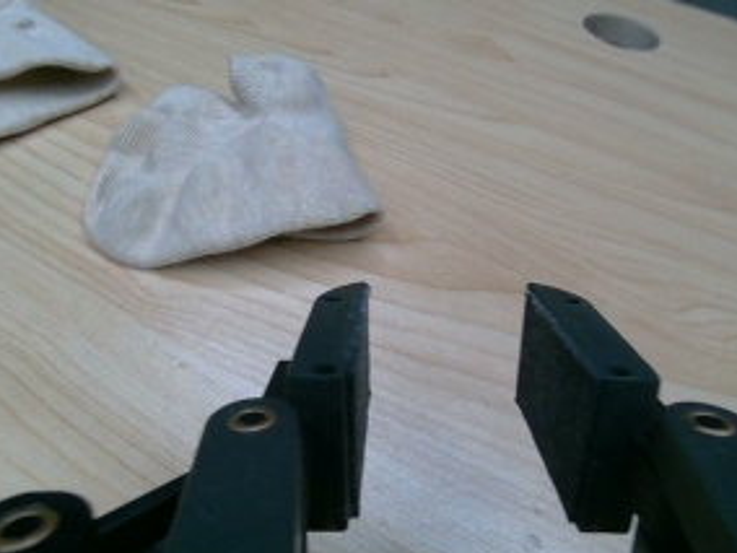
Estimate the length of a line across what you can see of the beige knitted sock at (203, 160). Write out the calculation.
Real size ≈ 9.0 cm
Edge pixels: (97, 176), (344, 140)
Apparent size = √((344 − 97)² + (176 − 140)²) = 250 px
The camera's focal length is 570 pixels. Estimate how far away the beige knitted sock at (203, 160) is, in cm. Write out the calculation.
Depth = focal length × real size / apparent size = 570 × 9.0 / 250 = 20.5 cm
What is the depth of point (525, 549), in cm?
13.7
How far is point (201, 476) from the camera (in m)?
0.062
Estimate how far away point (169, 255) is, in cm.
18.2
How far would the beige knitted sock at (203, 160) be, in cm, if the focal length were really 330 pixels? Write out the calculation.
Depth = focal length × real size / apparent size = 330 × 9.0 / 250 = 11.9 cm
